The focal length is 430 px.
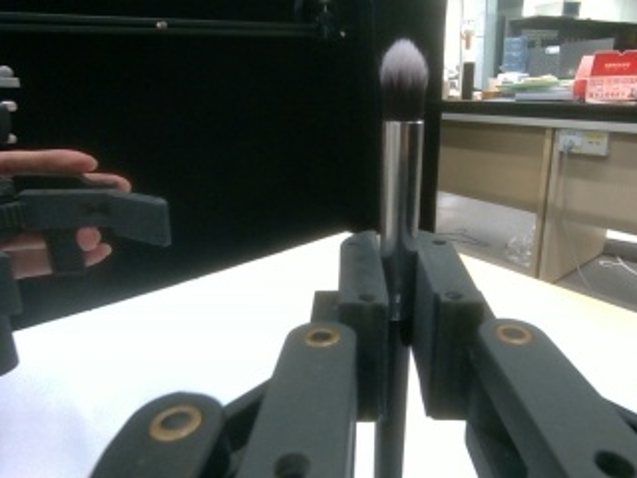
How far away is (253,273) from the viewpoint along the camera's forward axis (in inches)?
21.84

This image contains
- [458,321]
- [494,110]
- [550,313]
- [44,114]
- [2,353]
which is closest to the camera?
[458,321]

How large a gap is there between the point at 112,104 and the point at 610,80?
167.1cm

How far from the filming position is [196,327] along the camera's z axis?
0.446 m

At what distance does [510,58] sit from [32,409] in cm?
494.7

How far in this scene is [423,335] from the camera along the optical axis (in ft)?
0.246

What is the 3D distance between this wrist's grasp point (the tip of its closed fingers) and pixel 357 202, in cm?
152.3

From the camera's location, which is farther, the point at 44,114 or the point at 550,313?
the point at 44,114

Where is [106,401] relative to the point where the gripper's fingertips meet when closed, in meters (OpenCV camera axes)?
(-0.186, 0.120, 0.244)

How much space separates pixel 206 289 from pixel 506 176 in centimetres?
148.1

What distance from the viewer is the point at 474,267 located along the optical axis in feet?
1.875

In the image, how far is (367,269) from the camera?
3.05 inches

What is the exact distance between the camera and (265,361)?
0.388m

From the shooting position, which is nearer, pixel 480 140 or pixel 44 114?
pixel 44 114

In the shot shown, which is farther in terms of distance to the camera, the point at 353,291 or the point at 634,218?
the point at 634,218

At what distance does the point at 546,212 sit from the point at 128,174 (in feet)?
4.640

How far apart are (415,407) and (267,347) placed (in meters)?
0.149

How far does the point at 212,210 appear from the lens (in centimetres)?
133.3

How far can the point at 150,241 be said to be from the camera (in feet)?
0.806

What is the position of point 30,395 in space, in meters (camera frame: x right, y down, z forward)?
(-0.234, 0.128, 0.369)

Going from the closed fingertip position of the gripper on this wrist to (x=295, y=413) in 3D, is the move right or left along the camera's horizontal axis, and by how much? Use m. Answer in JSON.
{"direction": "left", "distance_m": 0.020}

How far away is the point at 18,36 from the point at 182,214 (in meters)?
0.537

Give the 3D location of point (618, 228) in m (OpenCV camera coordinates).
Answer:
(1.041, -0.038, 1.415)

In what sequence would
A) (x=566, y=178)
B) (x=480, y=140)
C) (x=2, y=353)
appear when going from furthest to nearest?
(x=480, y=140) → (x=566, y=178) → (x=2, y=353)

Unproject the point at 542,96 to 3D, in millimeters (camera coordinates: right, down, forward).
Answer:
(885, -563, 1638)

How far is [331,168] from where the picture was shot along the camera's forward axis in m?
1.520

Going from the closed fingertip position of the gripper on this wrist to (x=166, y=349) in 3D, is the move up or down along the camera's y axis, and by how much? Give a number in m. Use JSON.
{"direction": "down", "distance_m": 0.095}
